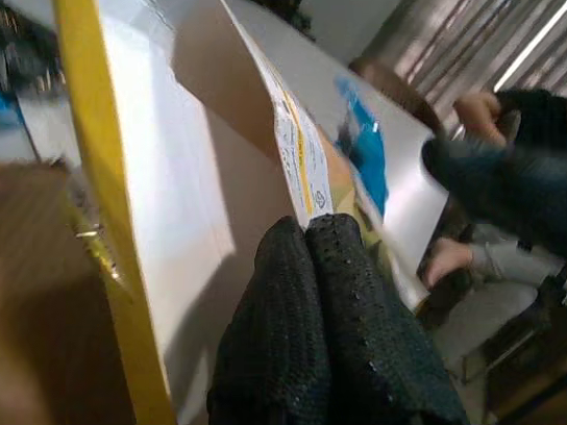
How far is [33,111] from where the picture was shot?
200 mm

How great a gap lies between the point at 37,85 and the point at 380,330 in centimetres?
21.0

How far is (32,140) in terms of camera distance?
0.19 m

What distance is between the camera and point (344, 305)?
6.4 cm

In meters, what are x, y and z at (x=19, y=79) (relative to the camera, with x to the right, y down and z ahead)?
(-0.128, -0.065, 0.198)

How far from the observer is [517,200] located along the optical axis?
13.1cm

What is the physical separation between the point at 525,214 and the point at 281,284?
3.77 inches

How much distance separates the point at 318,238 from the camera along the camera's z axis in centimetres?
8.3

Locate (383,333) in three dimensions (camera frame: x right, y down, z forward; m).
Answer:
(0.014, 0.017, 0.060)

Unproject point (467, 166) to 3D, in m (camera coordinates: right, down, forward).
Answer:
(0.062, -0.016, 0.144)

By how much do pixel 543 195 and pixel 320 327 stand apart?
9.8 centimetres

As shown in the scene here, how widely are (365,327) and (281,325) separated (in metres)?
0.01

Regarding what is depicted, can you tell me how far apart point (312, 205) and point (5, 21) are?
0.20m

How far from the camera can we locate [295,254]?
0.07m

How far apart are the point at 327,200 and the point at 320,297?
0.191 ft

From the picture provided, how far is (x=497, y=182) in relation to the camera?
0.14 m

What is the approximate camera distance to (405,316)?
0.212 feet

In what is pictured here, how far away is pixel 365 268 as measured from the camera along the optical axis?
72mm
